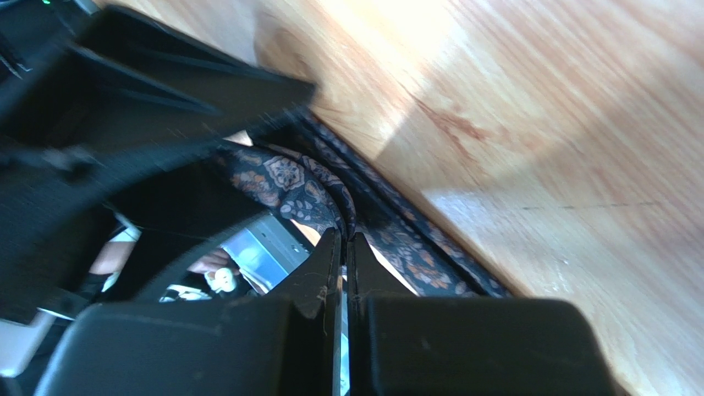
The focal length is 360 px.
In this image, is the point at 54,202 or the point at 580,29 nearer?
the point at 580,29

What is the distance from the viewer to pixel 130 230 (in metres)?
0.164

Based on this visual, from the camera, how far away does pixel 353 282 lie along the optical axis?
90 mm

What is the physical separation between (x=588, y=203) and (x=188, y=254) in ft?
0.504

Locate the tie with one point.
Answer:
(281, 177)

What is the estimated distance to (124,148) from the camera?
4.16 inches

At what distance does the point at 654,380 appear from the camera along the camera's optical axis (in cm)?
10.9

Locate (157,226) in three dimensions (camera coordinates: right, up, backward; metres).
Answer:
(-0.089, -0.014, -0.166)

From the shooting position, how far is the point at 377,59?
10.7cm

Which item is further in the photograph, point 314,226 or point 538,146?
point 314,226

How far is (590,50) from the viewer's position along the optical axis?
0.217 feet

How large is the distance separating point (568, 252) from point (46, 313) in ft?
0.598

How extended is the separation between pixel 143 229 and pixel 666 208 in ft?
0.614

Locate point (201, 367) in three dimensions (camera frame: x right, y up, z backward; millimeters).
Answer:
(-13, -15, -30)

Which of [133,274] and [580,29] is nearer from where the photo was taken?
[580,29]

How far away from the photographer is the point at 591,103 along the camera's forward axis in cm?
7.2

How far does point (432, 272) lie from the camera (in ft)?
0.483

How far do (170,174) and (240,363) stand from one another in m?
0.169
